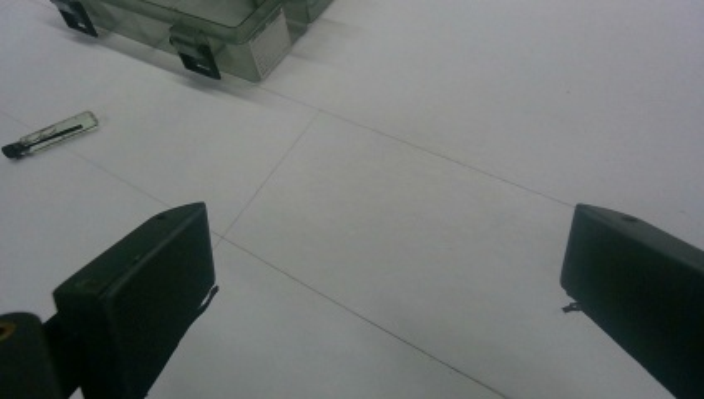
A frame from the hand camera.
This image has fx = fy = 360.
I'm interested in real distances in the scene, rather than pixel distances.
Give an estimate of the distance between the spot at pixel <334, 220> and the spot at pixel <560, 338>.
109 mm.

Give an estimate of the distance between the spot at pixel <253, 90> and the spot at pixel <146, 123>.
68 mm.

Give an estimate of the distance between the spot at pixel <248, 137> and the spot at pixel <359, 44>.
99 mm.

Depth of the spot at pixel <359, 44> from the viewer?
241 mm.

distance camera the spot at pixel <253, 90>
227 mm.

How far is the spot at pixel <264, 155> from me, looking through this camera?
202 mm.

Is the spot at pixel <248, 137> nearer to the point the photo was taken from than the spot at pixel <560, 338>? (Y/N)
N.

